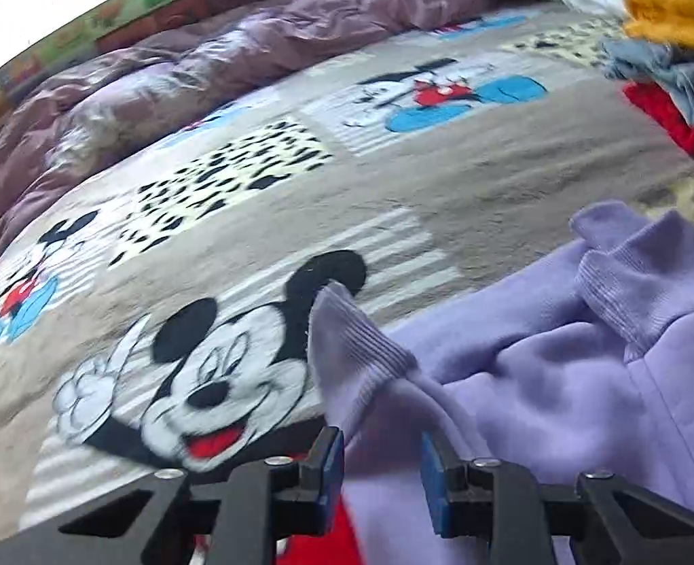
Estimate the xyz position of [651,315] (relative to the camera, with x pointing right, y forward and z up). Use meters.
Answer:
(0.116, 0.169, -0.011)

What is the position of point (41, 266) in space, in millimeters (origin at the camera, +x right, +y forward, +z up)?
(-434, 624, 30)

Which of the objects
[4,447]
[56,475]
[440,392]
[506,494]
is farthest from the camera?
[4,447]

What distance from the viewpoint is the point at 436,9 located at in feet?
3.462

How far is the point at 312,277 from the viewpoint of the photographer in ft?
1.058

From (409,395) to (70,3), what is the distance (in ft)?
5.382

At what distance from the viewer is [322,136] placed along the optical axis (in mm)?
590

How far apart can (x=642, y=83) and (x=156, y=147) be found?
0.878 meters

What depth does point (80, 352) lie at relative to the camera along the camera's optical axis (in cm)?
36.9

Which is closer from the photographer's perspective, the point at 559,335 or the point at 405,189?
the point at 559,335

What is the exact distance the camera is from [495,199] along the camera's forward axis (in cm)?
32.4

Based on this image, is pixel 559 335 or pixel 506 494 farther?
pixel 559 335

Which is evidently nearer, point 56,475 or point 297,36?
point 56,475

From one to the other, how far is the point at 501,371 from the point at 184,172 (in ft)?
2.060

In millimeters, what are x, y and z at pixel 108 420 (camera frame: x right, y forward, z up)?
(-150, 282, -83)

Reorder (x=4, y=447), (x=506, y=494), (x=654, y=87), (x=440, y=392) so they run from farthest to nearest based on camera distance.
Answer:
1. (x=654, y=87)
2. (x=4, y=447)
3. (x=440, y=392)
4. (x=506, y=494)

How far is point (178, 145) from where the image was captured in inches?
34.75

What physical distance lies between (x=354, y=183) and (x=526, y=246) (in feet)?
0.629

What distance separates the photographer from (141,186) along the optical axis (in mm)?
739

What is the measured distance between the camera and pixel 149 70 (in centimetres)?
114.3

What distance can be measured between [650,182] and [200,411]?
310mm

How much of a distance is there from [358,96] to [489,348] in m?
0.589

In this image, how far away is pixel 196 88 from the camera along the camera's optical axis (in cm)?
108.2
